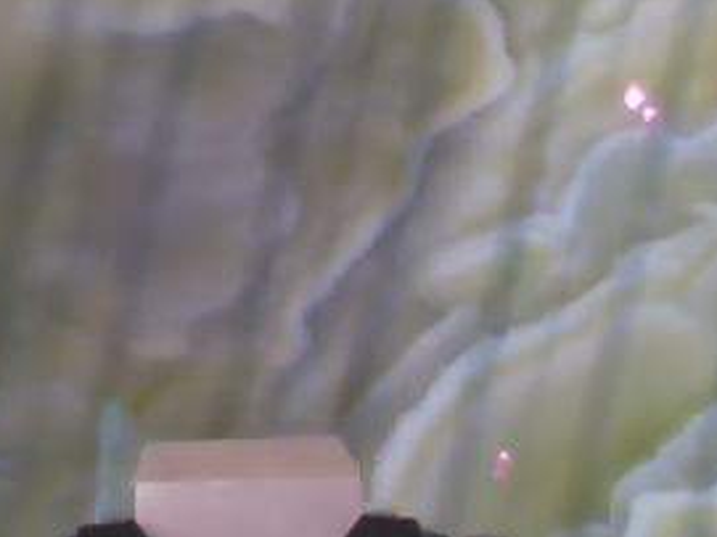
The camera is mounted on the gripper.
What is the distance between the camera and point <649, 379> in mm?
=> 406 millimetres.
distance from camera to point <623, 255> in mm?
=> 403 millimetres.
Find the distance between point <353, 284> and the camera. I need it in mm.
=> 394 millimetres.
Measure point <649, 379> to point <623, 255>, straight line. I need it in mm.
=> 42 millimetres.
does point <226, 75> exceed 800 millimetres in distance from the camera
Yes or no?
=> No.
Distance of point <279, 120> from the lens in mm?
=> 388 millimetres.
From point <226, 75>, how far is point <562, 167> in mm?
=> 115 millimetres.
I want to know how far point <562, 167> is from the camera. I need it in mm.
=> 399 millimetres.
